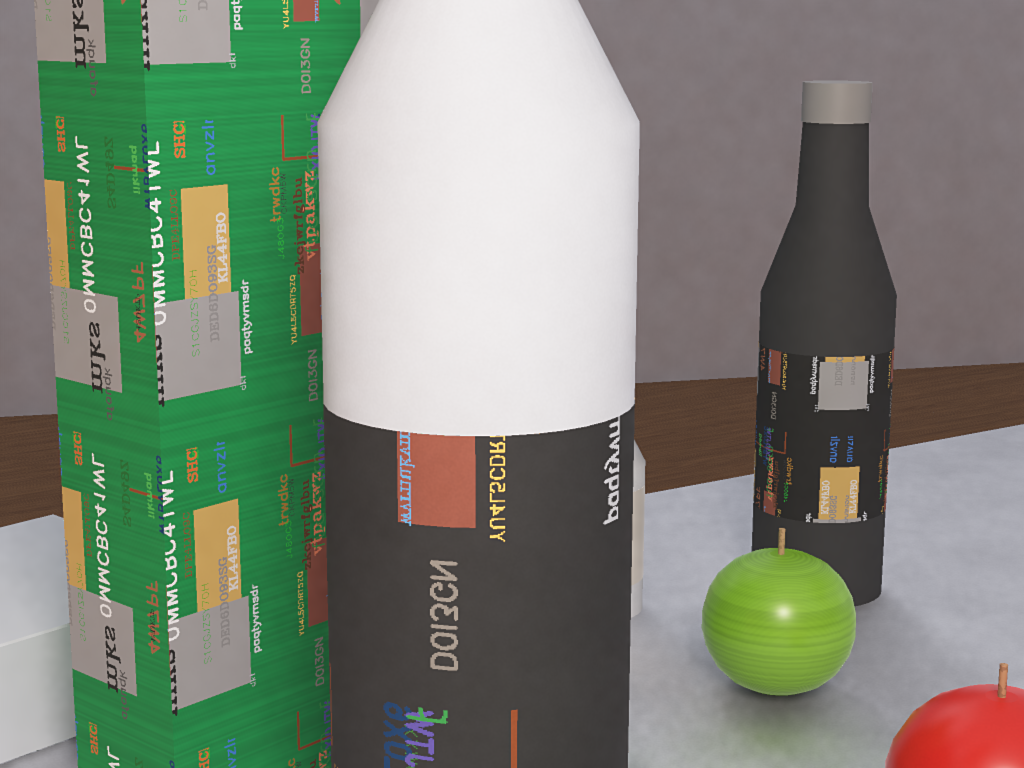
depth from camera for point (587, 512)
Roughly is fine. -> 0.46 m
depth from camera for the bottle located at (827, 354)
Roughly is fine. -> 0.74 m
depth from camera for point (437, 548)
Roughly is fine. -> 0.45 m
